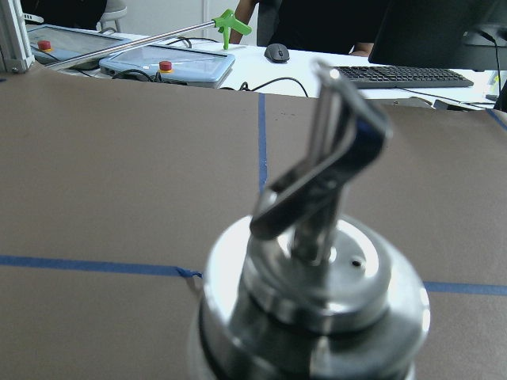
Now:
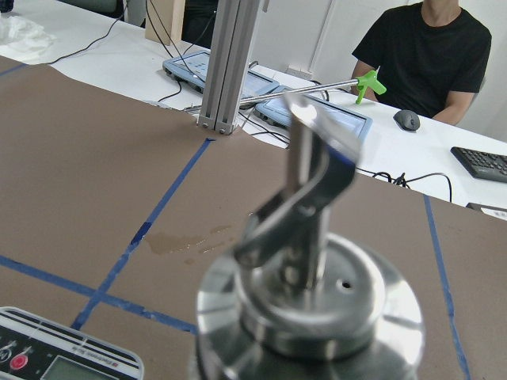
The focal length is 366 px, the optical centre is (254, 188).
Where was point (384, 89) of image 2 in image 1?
[249, 29]
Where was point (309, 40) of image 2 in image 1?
[194, 15]
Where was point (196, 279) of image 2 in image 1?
out of view
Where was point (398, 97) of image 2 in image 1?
[275, 41]
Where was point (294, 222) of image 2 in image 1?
moved
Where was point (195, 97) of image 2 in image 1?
hidden
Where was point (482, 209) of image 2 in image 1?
hidden
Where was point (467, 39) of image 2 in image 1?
out of view
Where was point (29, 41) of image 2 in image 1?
out of view
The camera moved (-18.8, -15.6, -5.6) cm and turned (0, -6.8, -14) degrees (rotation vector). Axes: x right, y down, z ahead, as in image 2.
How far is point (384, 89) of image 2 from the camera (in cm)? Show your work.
Same point in image 1: (249, 29)
Lens distortion: small
Corrected for the turn = (249, 29) rotated by (0, 6.8, 14) degrees = (331, 36)
Parallax in x = 331 - 384 = -53 px
Pixels from centre = 331 - 254 = 77 px
Depth = (focal length * move right - pixels from centre * move ahead) / parallax = (366 * (-18.8) - 77 * (-5.6)) / (-53) = (-6880.8 - (-431.2)) / (-53) = -6449.6 / (-53) = 121.7 cm
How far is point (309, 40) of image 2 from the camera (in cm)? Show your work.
Same point in image 1: (194, 15)
Lens distortion: small
Corrected for the turn = (194, 15) rotated by (0, 6.8, 14) degrees = (281, 12)
Parallax in x = 281 - 309 = -28 px
Pixels from centre = 281 - 254 = 27 px
Depth = (focal length * move right - pixels from centre * move ahead) / parallax = (366 * (-18.8) - 27 * (-5.6)) / (-28) = (-6880.8 - (-151.2)) / (-28) = -6729.6 / (-28) = 240.3 cm
